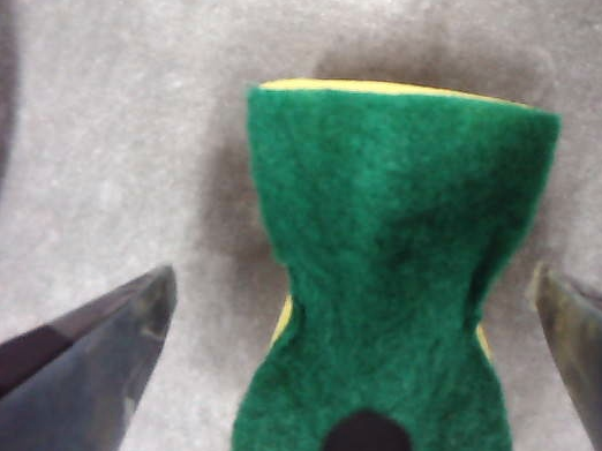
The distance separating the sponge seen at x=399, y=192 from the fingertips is 40mm.
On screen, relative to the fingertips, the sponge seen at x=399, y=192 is higher.
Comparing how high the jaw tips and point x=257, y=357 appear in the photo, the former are higher.
